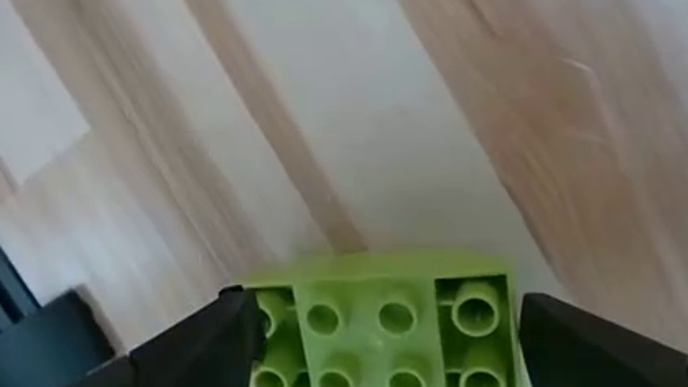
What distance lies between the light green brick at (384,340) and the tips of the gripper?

6 mm.

